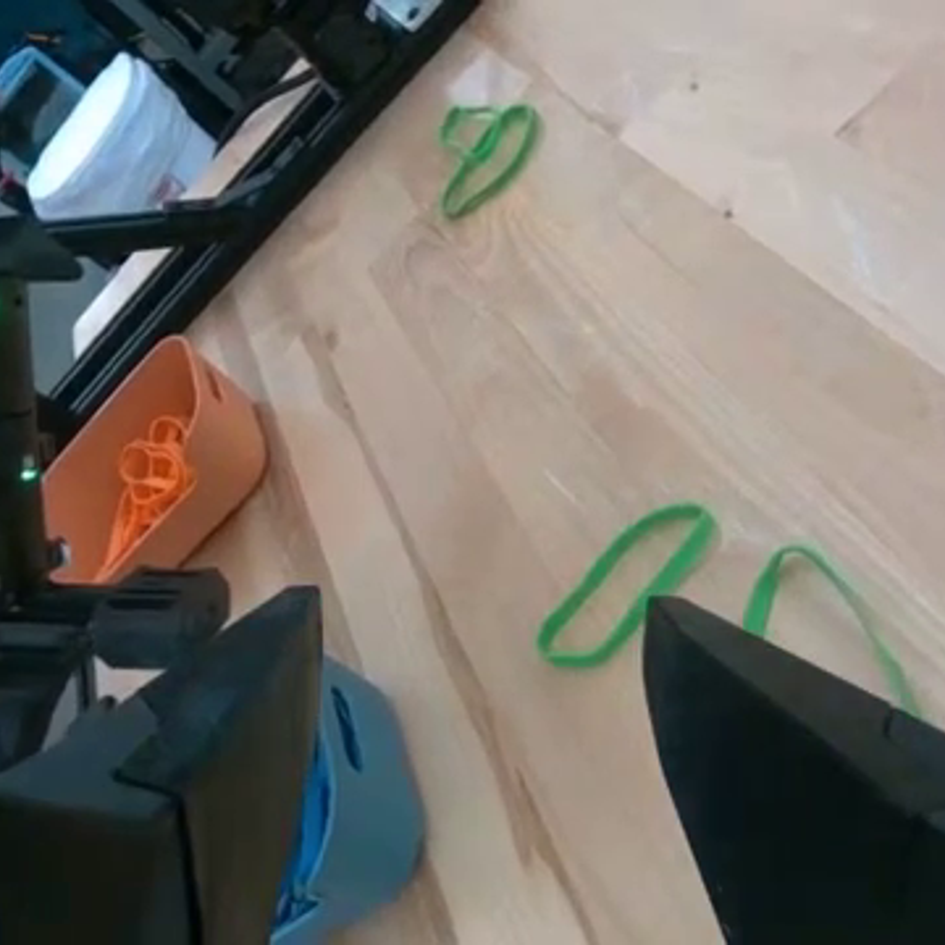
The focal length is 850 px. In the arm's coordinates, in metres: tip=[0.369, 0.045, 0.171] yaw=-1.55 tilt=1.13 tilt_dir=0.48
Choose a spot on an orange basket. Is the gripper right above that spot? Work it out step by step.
Orange basket: at (153, 397)
Spot straight below the gripper: (919, 829)
Offset right in the picture ≈ -0.324 m
Offset up in the picture ≈ 0.279 m
Picture right, in the arm's axes = (cos(yaw), sin(yaw)) = (cos(-1.55), sin(-1.55)) = (0.021, -1.000)
Picture up, in the arm's axes = (-sin(yaw), cos(yaw)) = (1.000, 0.021)
Move = offset right × picture right + offset up × picture up = -0.324 × (0.021, -1.000) + 0.279 × (1.000, 0.021) = (0.272, 0.330) m
New position = tip + move = (0.369, 0.045) + (0.272, 0.330) = (0.641, 0.375) m
Length of the move = √(0.272² + 0.330²) = 0.428 m
Lined up (within 0.02 m)? 0.428 ≥ 0.02, so no
